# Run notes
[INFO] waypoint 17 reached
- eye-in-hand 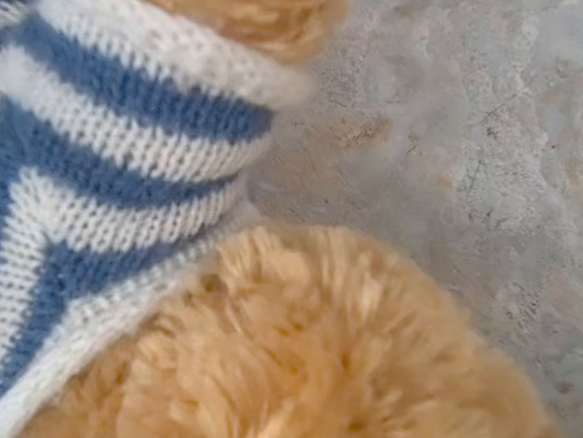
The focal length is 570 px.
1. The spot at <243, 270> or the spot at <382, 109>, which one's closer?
the spot at <243, 270>
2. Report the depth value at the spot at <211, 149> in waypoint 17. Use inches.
3.7 in
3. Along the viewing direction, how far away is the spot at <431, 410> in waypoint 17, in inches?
3.3 in
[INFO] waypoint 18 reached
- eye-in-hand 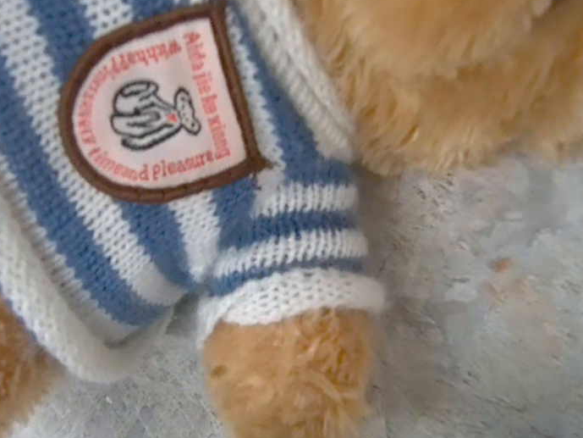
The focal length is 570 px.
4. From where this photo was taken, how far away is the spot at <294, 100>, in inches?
4.6 in
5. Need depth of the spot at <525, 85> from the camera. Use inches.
4.4 in
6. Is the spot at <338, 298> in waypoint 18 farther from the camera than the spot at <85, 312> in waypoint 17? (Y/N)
Y
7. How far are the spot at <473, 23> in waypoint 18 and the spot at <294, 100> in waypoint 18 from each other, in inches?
1.4 in
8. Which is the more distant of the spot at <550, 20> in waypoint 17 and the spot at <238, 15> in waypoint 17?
the spot at <550, 20> in waypoint 17
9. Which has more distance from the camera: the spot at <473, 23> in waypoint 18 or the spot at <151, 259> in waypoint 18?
the spot at <151, 259> in waypoint 18
